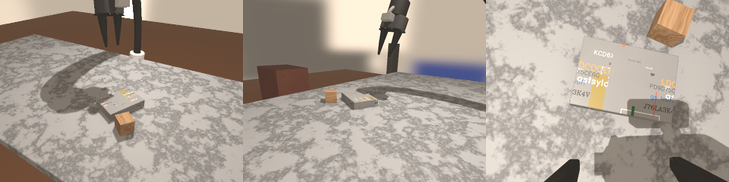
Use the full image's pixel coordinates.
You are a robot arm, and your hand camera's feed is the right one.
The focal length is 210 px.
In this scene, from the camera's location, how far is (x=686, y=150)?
0.324 metres

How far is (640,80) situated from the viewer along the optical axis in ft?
0.983

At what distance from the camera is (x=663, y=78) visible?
1.002 feet

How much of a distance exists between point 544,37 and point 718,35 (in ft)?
0.961

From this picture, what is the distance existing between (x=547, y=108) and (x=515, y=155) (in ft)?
0.253

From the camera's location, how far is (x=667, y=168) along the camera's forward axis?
0.315 m

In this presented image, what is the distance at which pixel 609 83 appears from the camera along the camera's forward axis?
0.959ft

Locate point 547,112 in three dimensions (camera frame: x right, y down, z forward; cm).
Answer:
(-8.8, 3.2, 30.2)

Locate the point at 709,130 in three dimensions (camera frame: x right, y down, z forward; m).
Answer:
(0.159, 0.060, 0.334)

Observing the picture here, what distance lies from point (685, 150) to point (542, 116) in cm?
22.0

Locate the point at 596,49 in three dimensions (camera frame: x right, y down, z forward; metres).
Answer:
(-0.016, -0.060, 0.298)

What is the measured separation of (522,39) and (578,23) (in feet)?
0.302

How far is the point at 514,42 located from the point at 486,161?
17.4 centimetres

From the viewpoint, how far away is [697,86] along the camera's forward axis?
0.343m

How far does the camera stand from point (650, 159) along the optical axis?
31.3 cm

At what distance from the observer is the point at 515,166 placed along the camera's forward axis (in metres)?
0.285

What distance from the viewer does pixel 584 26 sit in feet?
1.089
